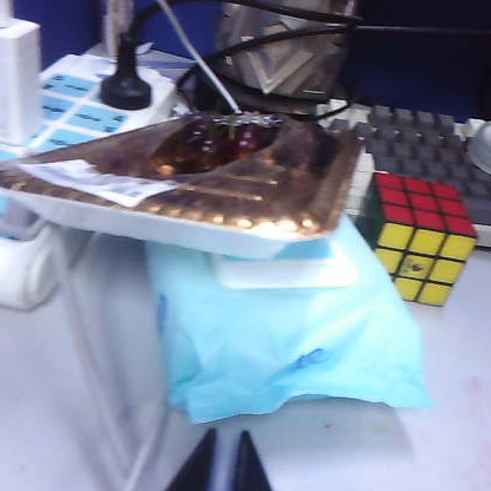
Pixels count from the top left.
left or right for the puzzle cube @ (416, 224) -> Right.
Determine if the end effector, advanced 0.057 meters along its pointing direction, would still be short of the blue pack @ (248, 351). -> Yes.
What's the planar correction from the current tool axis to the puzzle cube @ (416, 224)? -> Right 3.4 inches / down 2.9 inches.
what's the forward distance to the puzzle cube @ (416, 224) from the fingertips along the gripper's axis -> About 8.1 inches.
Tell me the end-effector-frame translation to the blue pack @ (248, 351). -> Left 0.2 inches / down 2.9 inches / forward 4.0 inches.
